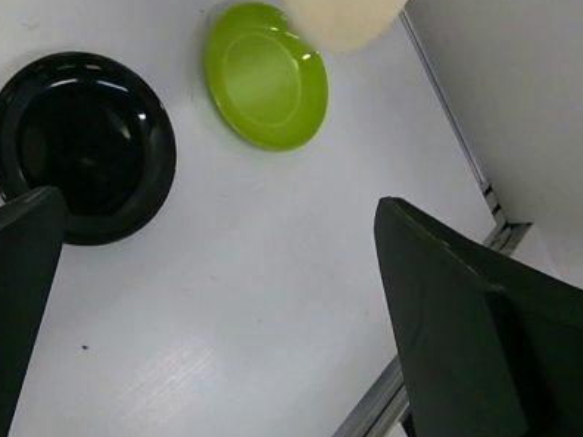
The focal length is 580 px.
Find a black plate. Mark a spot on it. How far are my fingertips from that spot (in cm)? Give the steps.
Where the fingertips would meet: pixel (216, 203), depth ≈ 14.9 cm
Black plate: pixel (78, 125), depth ≈ 44.7 cm
Forward = object depth - fingertip depth = 44.7 - 14.9 = 29.8 cm
Right of the fingertips ≈ -11.8 cm
Down from the fingertips ≈ -2.7 cm
Total distance = √(forward² + right² + down²) = √(29.8² + (-11.8)² + (-2.7)²) = 32.2 cm
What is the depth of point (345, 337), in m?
0.576
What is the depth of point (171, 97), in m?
0.513
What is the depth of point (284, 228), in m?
0.558
